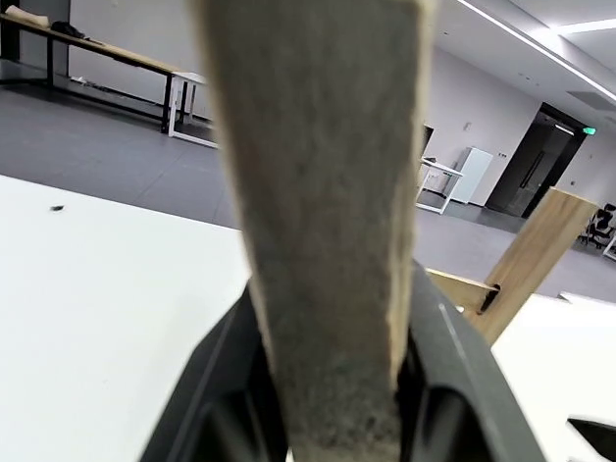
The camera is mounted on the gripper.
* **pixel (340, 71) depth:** 43 millimeters
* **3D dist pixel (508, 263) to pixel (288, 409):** 276 millimeters
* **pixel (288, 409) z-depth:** 59 millimeters
